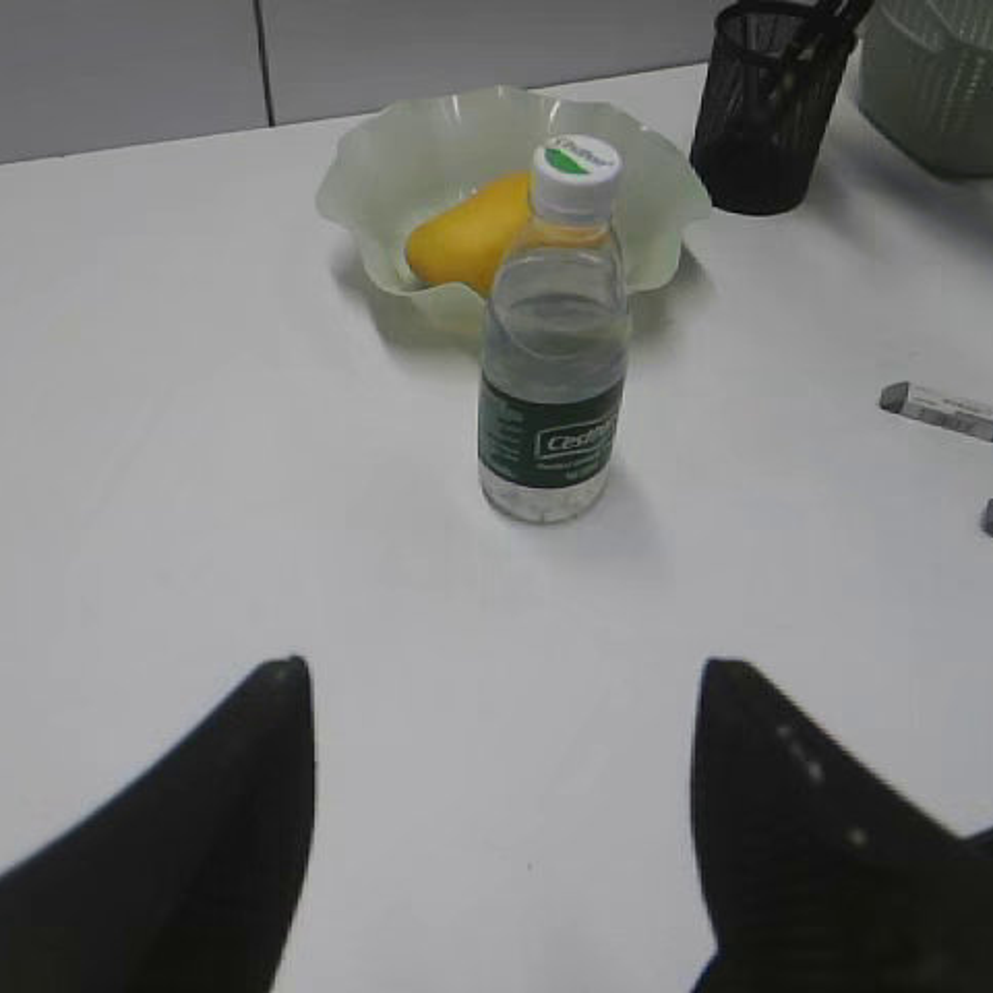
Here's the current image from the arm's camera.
Operator: State the lateral offset of the bottle with respect to the gripper tips. Round it.
Robot: 1 inch right, more or less.
Operator: I'm aiming for the mango: left or right from here?
Robot: Pretty sure it's left.
Operator: Tell me whether the jaws would still fall short of the mango once pushed 40 inches along their axis. Answer yes or no.
Robot: No
Operator: Would moving the gripper 20 inches in its pointing direction leave it still before the bottle? Answer yes or no.
Robot: No
